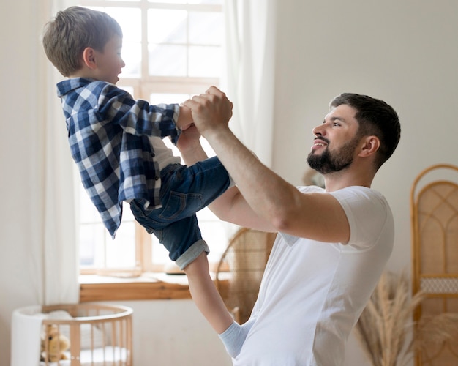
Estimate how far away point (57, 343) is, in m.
3.586
